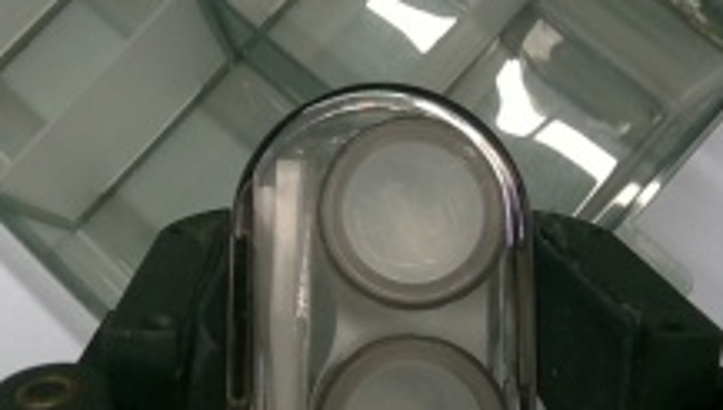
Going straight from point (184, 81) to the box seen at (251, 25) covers 0.9 in.
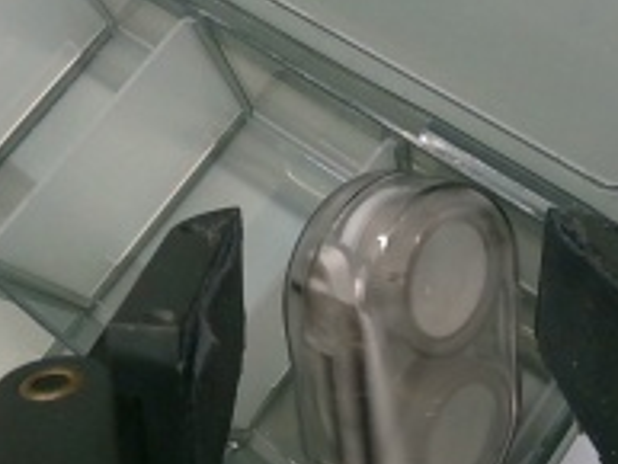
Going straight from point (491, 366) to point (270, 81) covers 4.0 in.
